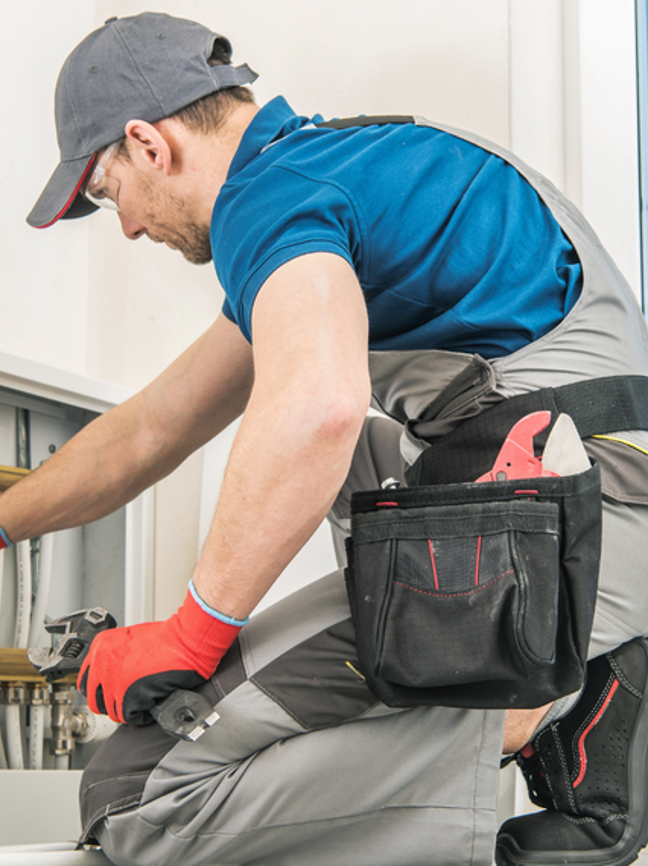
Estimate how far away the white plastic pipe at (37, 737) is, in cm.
149.6
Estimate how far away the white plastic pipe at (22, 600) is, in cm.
148.5
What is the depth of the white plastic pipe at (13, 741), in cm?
145.7
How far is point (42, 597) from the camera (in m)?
1.526
